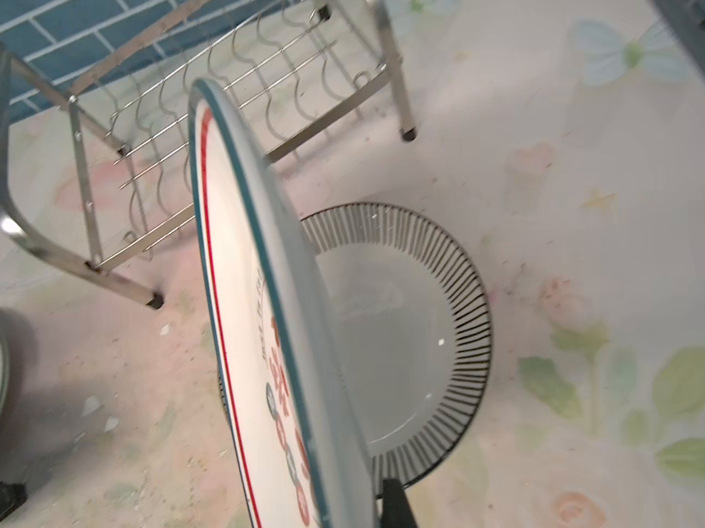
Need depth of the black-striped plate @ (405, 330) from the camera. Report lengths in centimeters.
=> 28.3
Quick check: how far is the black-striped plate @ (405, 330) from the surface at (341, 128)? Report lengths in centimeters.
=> 23.8
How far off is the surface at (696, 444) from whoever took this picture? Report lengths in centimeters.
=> 22.7
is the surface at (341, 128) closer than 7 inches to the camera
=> no
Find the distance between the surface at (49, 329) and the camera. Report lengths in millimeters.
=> 422
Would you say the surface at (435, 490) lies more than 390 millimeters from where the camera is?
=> no
